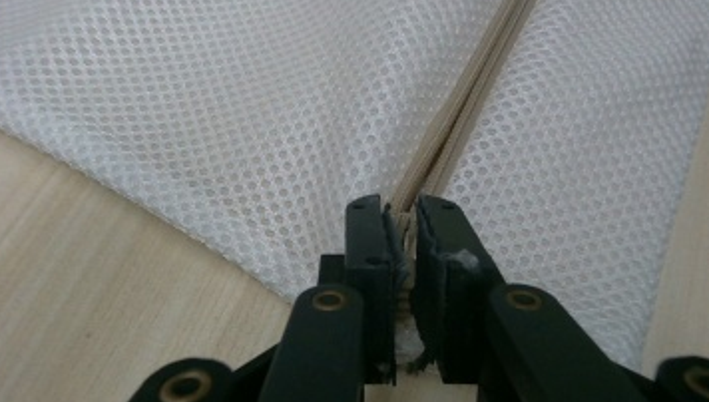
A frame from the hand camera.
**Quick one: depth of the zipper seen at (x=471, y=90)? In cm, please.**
14.8 cm

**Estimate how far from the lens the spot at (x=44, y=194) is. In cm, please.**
13.5 cm

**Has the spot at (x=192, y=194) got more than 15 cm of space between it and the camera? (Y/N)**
N

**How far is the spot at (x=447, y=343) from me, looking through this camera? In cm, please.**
7.5 cm

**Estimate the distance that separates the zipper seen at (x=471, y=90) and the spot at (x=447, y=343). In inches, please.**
3.9 in

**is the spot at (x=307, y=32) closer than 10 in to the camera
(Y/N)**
Y

